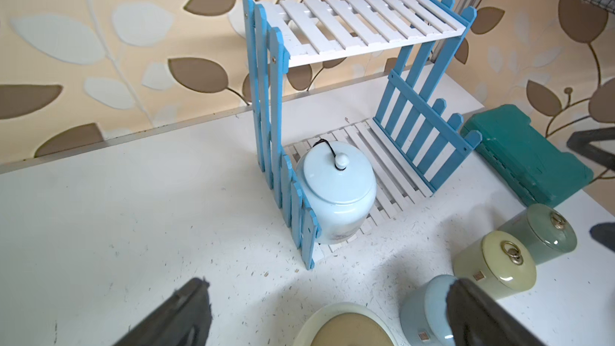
1. How far should the end effector advance along its axis to be level with the white knob at <340, 160>? Answer in meters.
The white knob at <340, 160> is 0.222 meters ahead.
2. How far should the end effector advance along its axis to be level with the yellow-green canister at <497, 263>? Answer in meters.
The yellow-green canister at <497, 263> is 0.184 meters ahead.
3. How far should the end effector advance along its axis to be level with the blue-grey canister at <425, 321>? Answer in meters.
The blue-grey canister at <425, 321> is 0.119 meters ahead.
4. Give me the in-plane correction for aiming the gripper at the blue-grey canister at <425, 321>. Answer in meters.
Needs 0.114 meters right and 0.223 meters down to point at the blue-grey canister at <425, 321>.
5. sideways move needed to align with the yellow-green canister at <497, 263>? Answer in meters.
My estimate is 0.234 meters right.
